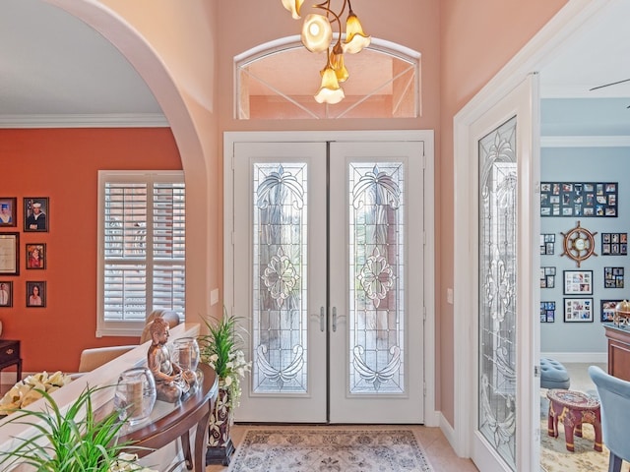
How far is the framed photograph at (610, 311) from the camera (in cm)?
517.6
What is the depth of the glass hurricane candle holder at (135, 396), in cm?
149.7
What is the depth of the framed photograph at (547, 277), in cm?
520.3
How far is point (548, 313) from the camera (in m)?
5.23
